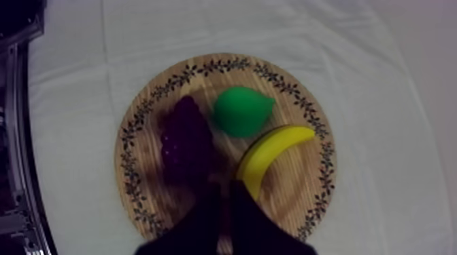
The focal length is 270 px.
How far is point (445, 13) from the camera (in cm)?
49.7
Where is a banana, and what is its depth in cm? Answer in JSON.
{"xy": [268, 157], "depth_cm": 32.3}
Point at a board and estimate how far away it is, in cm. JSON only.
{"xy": [139, 129], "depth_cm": 33.2}
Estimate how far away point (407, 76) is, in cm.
42.4
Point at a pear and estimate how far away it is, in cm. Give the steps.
Position in the image: (243, 110)
Edge pixels: (216, 100), (265, 124)
Size in pixels = sqrt((265 - 216)**2 + (124 - 100)**2) = 55 px
Actual size ~ 6.8 cm
Depth = focal length * actual size / size in pixels = 270 * 6.8 / 55 = 33.4 cm
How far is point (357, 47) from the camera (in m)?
0.42
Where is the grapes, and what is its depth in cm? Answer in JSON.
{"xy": [185, 138], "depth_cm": 30.1}
